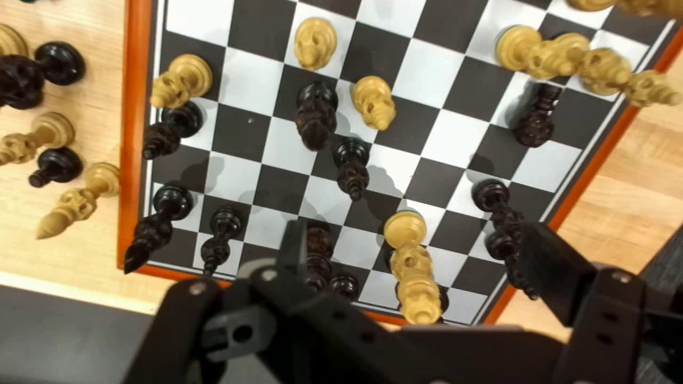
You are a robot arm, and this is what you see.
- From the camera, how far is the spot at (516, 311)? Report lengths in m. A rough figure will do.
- Roughly 0.41 m.
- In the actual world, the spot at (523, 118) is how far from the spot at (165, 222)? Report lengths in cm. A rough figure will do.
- I'd say 27 cm.
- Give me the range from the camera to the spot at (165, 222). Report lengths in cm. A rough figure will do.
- About 28 cm.
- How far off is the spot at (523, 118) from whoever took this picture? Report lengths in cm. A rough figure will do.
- I'd say 28 cm.
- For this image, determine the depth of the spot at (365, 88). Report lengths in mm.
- 268 mm or so.
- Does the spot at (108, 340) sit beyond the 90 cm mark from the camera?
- yes
